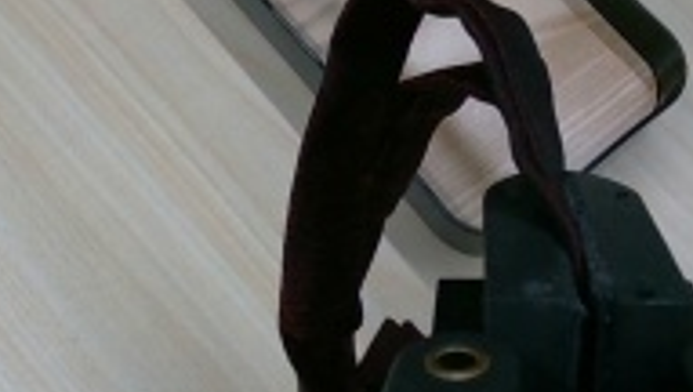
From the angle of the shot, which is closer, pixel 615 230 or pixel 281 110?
pixel 615 230

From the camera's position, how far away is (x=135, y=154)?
271mm

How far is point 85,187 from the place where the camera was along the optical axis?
10.57 inches

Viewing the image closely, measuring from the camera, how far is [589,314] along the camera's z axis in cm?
8.0

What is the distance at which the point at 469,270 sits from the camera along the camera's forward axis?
10.02 inches

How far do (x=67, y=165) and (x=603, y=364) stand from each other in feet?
0.741

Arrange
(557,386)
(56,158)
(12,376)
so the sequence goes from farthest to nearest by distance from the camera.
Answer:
(56,158) → (12,376) → (557,386)

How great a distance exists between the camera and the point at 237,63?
0.281 metres

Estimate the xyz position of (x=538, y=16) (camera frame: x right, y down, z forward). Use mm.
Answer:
(68, -64, 272)

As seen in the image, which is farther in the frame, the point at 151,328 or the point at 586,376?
the point at 151,328

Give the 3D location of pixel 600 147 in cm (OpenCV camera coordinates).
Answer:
(8.6, -1.7, 25.8)

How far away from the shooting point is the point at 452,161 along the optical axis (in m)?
0.257

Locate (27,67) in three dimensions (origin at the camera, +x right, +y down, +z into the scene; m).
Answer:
(-0.103, -0.043, 0.282)

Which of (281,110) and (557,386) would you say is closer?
(557,386)

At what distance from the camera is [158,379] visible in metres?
0.249

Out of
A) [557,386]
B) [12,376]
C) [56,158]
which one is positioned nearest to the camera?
[557,386]

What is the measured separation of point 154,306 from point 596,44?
0.170 metres

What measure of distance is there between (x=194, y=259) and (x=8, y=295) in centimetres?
5.4

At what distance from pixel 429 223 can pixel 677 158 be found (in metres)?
0.092

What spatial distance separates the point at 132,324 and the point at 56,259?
32 millimetres

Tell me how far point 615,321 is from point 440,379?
0.019 metres

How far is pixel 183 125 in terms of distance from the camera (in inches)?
10.78

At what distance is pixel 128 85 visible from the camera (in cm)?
27.9
